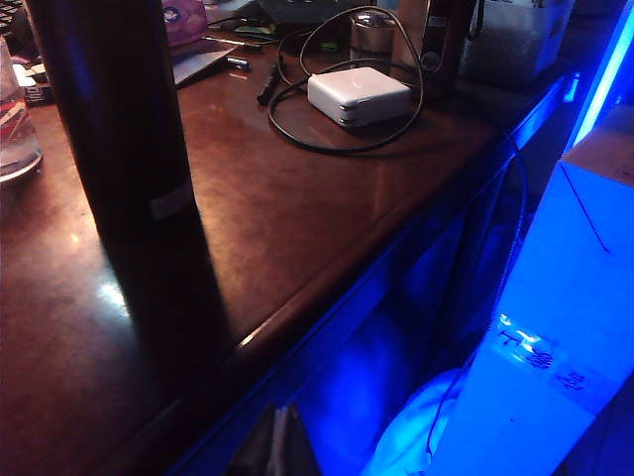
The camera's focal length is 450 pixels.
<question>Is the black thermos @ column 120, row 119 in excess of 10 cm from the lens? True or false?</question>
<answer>true</answer>
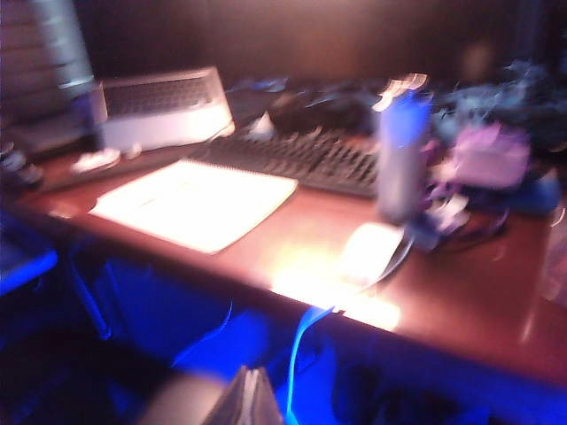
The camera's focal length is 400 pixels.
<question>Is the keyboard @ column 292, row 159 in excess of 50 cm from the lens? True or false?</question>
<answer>true</answer>
